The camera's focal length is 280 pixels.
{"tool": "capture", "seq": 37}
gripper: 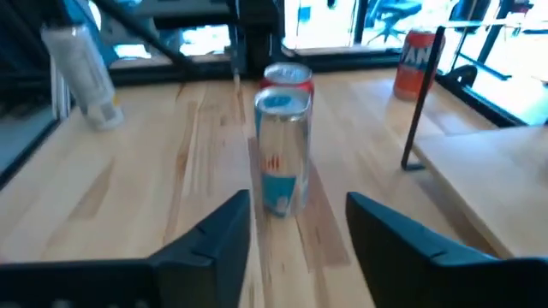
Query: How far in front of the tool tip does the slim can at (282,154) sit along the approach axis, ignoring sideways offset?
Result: 0.147 m
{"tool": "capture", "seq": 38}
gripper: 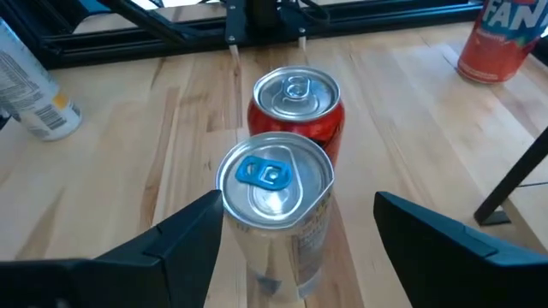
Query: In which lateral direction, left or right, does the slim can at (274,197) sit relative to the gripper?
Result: left
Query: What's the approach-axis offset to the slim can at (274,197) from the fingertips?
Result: 0.013 m
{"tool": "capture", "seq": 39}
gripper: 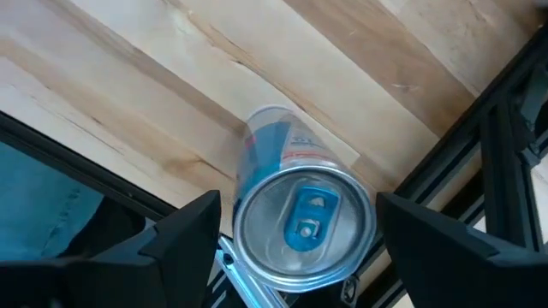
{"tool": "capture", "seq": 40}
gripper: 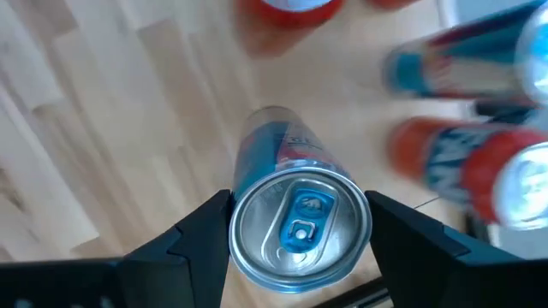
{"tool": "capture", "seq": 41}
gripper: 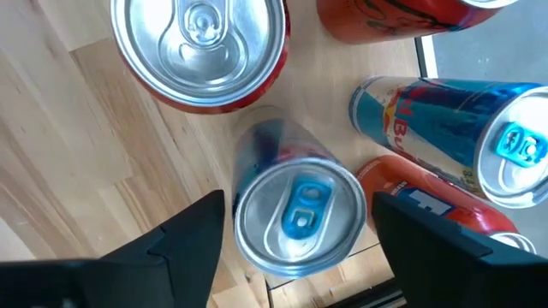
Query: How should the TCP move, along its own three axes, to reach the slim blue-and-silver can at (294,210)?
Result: 0.004 m to the left, 0.000 m down, 0.005 m back
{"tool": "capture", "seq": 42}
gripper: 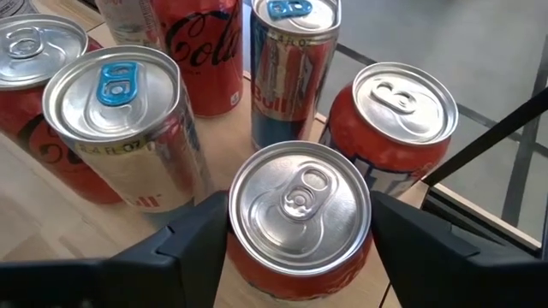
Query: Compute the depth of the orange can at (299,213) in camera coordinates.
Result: 0.102 m
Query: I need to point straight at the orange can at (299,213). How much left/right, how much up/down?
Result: 0.003 m to the left, 0.000 m down
